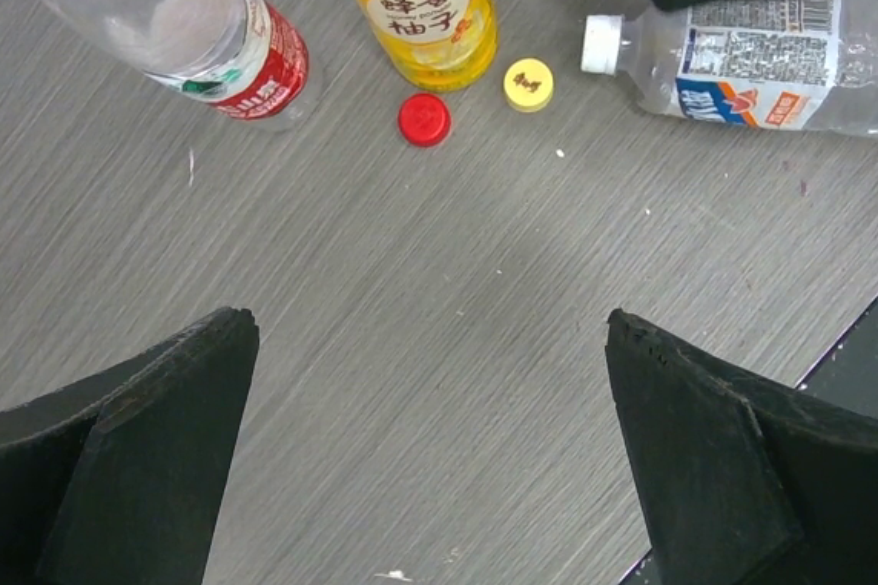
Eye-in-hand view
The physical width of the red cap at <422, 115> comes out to 3 centimetres.
